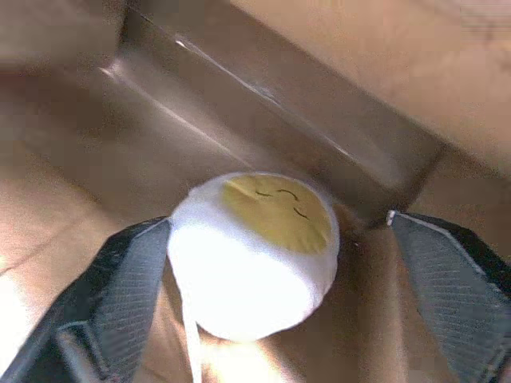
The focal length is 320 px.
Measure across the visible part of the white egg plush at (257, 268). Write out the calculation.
Physical size ~ 6.0 cm
Opposite edges: (177, 285), (337, 252)
Size in the image = sqrt((337 - 177)**2 + (285 - 252)**2) = 163 px
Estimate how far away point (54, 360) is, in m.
0.057
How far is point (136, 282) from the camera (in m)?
0.079
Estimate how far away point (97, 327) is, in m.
0.061
